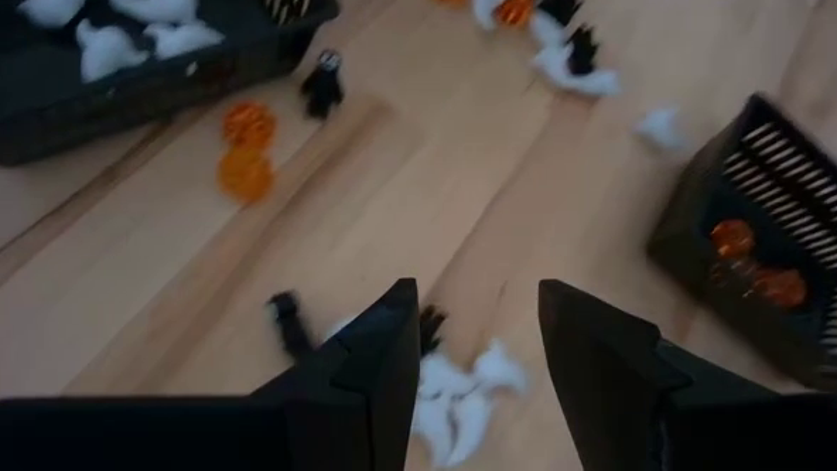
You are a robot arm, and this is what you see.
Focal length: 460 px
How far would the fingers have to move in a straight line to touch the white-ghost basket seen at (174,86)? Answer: I'd put it at 158 millimetres.
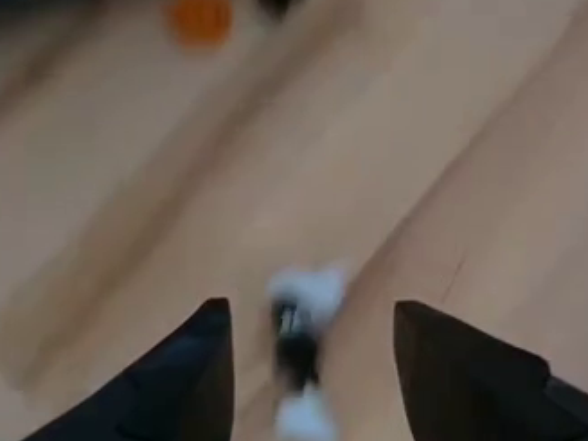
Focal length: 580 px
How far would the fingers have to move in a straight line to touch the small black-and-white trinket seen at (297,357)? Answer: I'd put it at 117 millimetres.
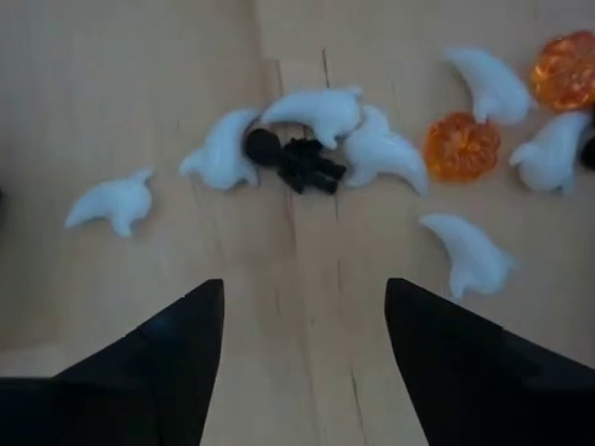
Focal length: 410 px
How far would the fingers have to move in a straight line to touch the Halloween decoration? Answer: I'd put it at 51 millimetres.
